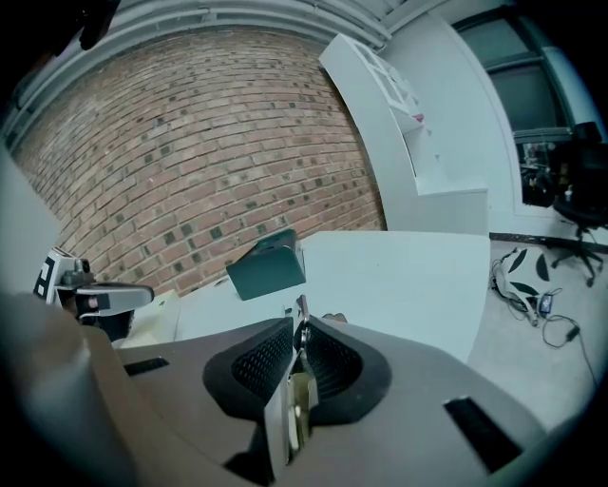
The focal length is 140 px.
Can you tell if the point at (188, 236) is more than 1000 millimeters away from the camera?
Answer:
No.
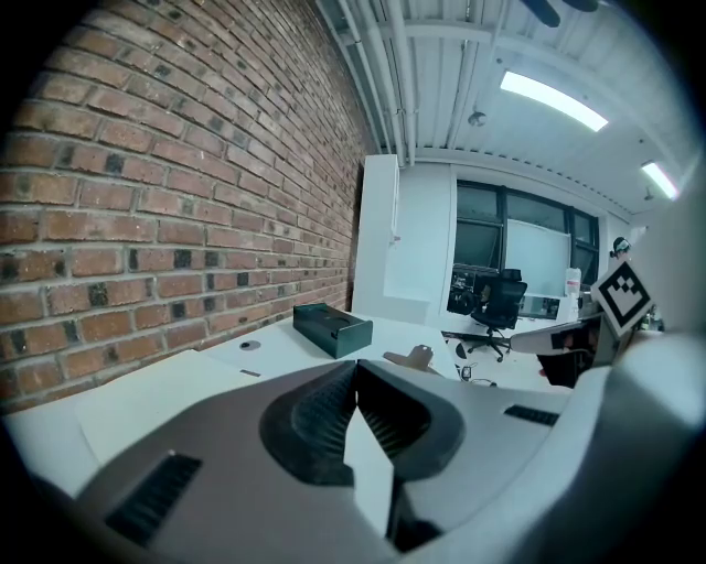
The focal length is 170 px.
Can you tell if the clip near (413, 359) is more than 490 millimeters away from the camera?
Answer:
No.
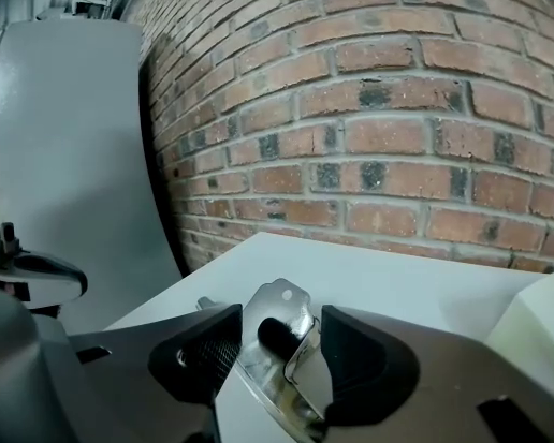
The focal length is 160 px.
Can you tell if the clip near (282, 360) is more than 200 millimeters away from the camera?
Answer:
No.
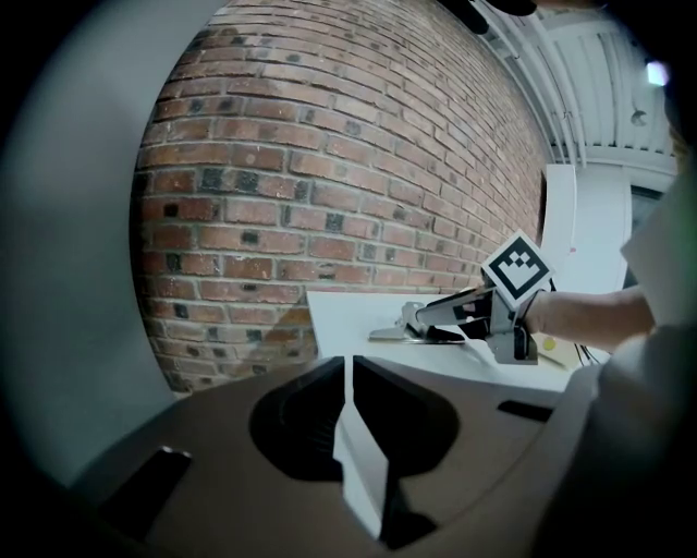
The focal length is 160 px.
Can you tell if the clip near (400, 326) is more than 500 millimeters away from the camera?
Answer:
No.
